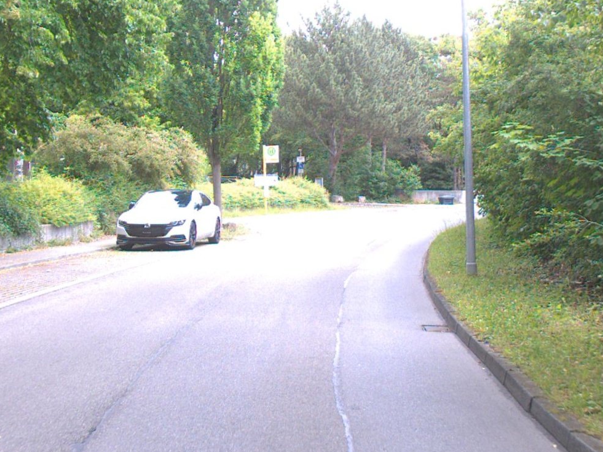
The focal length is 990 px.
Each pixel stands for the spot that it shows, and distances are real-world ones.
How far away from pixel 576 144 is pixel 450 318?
11.2ft

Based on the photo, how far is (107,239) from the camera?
27591 mm

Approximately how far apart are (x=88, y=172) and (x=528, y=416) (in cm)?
2486

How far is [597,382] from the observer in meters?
7.29

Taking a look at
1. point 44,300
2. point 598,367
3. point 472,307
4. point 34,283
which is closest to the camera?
point 598,367

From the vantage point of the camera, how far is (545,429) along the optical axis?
6552 mm

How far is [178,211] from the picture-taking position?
23911 millimetres

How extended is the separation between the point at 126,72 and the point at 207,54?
801cm

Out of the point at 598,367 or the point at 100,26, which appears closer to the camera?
the point at 598,367

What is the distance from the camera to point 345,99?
2780 inches

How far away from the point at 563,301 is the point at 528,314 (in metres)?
1.37

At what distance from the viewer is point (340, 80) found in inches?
2749

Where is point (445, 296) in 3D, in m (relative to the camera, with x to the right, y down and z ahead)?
(1.93, 0.91, 13.51)

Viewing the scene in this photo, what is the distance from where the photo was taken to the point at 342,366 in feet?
28.8

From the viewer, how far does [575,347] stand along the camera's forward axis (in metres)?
8.55

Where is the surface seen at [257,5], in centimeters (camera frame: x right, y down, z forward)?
(-135, -640, 3003)

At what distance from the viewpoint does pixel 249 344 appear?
9.87 metres

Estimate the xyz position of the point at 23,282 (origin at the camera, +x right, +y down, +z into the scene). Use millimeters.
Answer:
(-4386, 845, 15472)

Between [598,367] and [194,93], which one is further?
[194,93]

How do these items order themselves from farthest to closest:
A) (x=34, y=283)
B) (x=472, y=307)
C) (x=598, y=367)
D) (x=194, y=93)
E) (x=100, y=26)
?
(x=194, y=93), (x=100, y=26), (x=34, y=283), (x=472, y=307), (x=598, y=367)

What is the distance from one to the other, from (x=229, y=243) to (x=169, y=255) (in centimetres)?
536

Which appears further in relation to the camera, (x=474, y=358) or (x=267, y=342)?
(x=267, y=342)

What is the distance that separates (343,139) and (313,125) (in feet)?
13.7
